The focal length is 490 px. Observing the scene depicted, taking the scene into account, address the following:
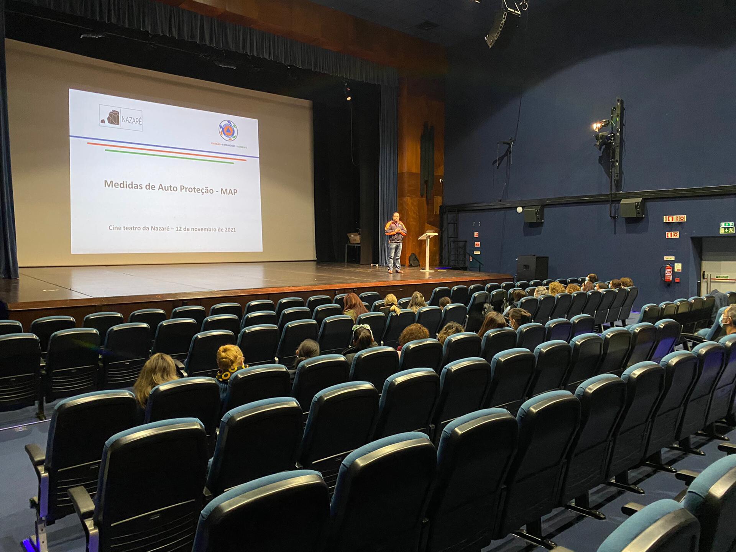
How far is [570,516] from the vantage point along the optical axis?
2.62 metres

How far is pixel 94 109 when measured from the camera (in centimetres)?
1059

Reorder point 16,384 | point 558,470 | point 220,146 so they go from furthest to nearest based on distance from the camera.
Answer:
1. point 220,146
2. point 16,384
3. point 558,470

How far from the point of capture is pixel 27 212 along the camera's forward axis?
10188 millimetres

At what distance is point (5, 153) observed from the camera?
321 inches

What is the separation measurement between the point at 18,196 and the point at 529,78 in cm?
1203

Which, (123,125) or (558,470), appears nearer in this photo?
(558,470)

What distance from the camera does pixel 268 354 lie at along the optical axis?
4500mm

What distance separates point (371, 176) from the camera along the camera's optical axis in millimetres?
14484

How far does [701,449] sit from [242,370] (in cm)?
324

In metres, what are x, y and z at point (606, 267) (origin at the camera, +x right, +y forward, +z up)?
(5.40, 11.20, 0.19)

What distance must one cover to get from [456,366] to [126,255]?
1045 cm

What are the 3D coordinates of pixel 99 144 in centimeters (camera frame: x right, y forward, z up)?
(-575, 1058, 281)

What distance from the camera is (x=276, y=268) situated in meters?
11.6

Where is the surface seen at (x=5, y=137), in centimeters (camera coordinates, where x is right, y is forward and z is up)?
(-594, 812, 228)

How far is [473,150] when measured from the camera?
14062mm

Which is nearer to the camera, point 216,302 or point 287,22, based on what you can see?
point 216,302

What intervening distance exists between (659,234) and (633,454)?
893 centimetres

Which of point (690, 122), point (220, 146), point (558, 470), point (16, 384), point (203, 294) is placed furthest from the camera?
point (220, 146)

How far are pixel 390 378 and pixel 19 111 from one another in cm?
1105

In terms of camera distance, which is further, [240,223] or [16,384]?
[240,223]

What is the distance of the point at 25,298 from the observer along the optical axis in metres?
5.89

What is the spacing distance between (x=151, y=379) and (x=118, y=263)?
9.47 metres
